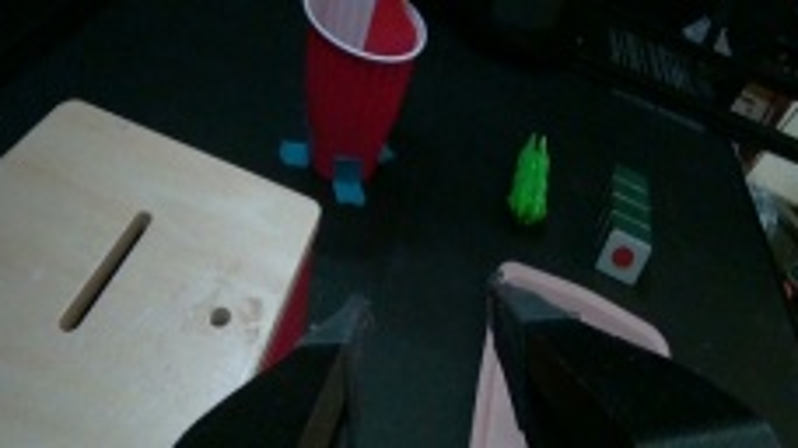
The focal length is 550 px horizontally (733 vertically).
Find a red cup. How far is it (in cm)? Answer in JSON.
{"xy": [355, 96], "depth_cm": 43.0}
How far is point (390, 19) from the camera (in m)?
0.464
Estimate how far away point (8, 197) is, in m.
0.241
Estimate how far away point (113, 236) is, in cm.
24.3
